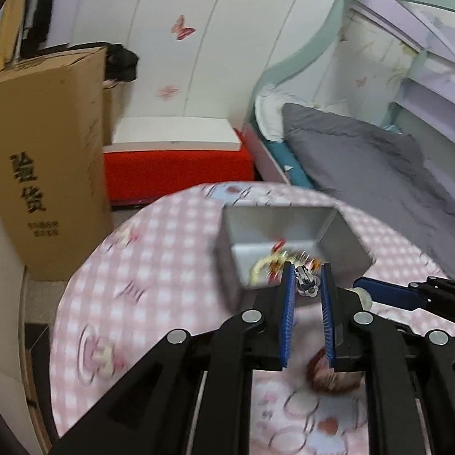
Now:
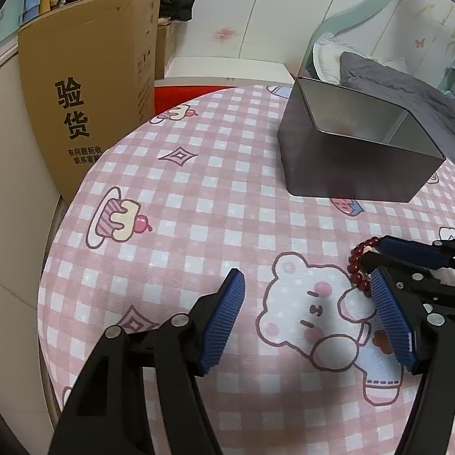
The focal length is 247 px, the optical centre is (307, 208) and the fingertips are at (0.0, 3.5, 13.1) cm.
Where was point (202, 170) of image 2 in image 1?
[154, 305]
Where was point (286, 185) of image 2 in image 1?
[228, 311]
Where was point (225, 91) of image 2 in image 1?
[164, 200]
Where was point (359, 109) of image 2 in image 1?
[286, 219]
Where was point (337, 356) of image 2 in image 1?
[290, 443]
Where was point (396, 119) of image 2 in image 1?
[325, 220]
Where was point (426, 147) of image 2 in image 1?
[353, 249]
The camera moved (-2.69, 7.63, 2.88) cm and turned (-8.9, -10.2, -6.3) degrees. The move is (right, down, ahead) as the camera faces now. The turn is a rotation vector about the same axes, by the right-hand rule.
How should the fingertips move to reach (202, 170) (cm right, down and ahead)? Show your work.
In image 1: (154, 305)
Lens distortion: too large to triangulate
Estimated depth ≈ 18.8 cm
Right of the camera ≈ -8.7 cm
Down from the camera ≈ -3.2 cm
Offset = (right, down, depth) - fingertips = (-8.7, -3.2, 18.8) - (0.0, 3.5, 13.1) = (-8.7, -6.7, 5.7) cm
Between the fingers? no
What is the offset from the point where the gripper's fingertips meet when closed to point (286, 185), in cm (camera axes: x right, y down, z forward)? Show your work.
In image 1: (228, 311)
Lens distortion: too large to triangulate
Estimated depth ≈ 20.9 cm
Right of the camera = (x - centre x) * depth / focal length = (286 - 307) * 20.9 / 247 = -1.8 cm
Down from the camera = (y - centre y) * depth / focal length = (185 - 208) * 20.9 / 247 = -1.9 cm
Offset = (right, down, depth) - fingertips = (-1.8, -1.9, 20.9) - (0.0, 3.5, 13.1) = (-1.8, -5.4, 7.8) cm
Between the fingers? no
